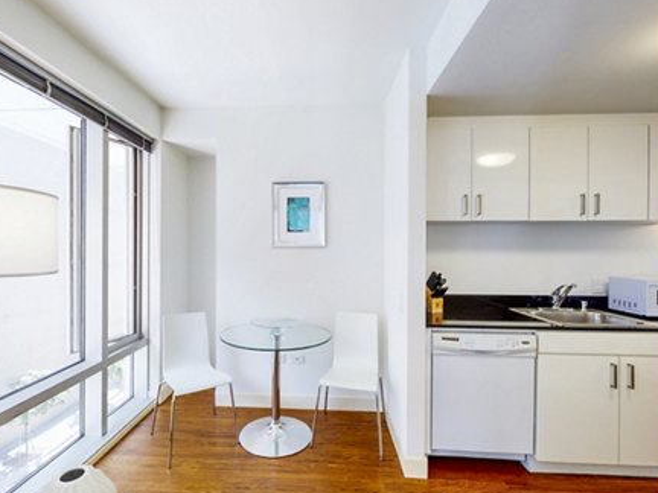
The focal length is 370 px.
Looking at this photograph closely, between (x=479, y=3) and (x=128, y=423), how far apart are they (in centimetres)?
315

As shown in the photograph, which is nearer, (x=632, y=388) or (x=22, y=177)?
(x=22, y=177)

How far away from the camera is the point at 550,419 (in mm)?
2224

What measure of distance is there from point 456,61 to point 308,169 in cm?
143

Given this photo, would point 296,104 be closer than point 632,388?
No

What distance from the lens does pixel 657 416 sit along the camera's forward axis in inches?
86.5

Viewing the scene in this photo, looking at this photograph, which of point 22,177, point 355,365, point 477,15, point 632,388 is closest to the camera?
point 477,15

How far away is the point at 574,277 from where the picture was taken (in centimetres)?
284

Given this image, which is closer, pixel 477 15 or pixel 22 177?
pixel 477 15

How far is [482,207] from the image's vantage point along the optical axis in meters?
2.56

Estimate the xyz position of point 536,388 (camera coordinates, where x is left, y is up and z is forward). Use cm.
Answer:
(-118, -82, 223)

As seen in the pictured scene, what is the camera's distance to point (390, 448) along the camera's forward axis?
2.46 metres

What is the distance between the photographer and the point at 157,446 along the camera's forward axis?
2351 millimetres

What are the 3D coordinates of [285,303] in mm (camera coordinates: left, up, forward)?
(368, -466, 2997)

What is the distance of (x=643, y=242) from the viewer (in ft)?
9.31

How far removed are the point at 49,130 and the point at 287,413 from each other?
8.34 ft

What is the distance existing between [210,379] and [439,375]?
149 centimetres

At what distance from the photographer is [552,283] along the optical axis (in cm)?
285

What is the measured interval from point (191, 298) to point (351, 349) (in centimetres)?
171

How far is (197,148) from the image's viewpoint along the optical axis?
3234 mm

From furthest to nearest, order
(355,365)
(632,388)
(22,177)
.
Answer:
(355,365) → (632,388) → (22,177)

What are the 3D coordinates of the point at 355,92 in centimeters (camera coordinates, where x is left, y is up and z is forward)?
(-18, 114, 276)

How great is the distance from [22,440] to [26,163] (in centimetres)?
148
